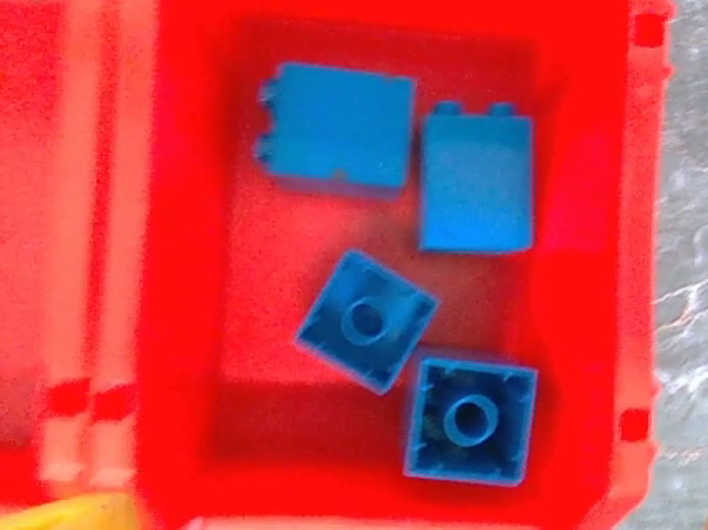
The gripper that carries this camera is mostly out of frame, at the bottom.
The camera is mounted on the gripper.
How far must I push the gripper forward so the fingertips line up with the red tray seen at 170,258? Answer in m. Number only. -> 0.068
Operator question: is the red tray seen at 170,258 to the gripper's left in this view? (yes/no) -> yes
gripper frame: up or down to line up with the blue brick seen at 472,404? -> down
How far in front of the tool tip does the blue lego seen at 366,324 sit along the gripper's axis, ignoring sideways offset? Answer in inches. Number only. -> 3.9
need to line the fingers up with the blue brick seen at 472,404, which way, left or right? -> right
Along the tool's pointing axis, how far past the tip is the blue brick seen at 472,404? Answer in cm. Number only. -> 8.0
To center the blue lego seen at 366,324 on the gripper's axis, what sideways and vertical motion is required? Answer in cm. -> 1.7 left, 2.4 down
